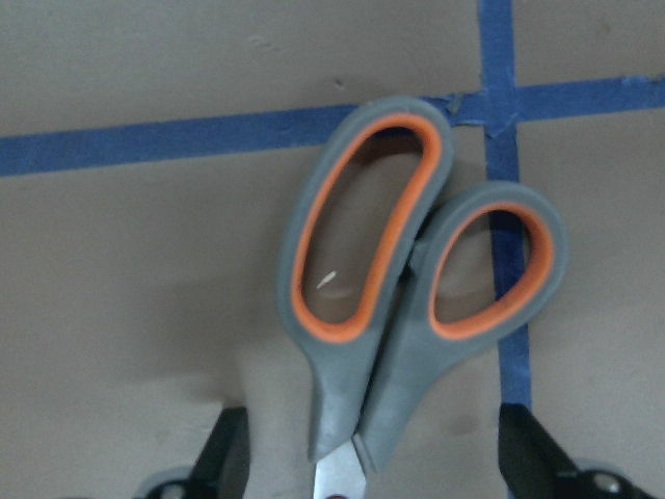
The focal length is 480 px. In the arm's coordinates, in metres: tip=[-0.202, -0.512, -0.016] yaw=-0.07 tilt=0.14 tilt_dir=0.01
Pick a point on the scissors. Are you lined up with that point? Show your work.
Scissors: pixel (396, 363)
Where the gripper would land: (370, 423)
Offset right in the picture ≈ 0.004 m
Offset up in the picture ≈ 0.025 m
Picture right, in the arm's axes = (cos(yaw), sin(yaw)) = (cos(-0.07), sin(-0.07)) = (0.998, -0.070)
Picture up, in the arm's axes = (-sin(yaw), cos(yaw)) = (0.070, 0.998)
Move = offset right · picture right + offset up · picture up = 0.004 · (0.998, -0.070) + 0.025 · (0.070, 0.998) = (0.006, 0.025) m
Goal = tip + move = (-0.202, -0.512) + (0.006, 0.025) = (-0.196, -0.487) m
Length of the move = √(0.006² + 0.025²) = 0.026 m
Lined up (within 0.02 m)? 0.026 ≥ 0.02, so no
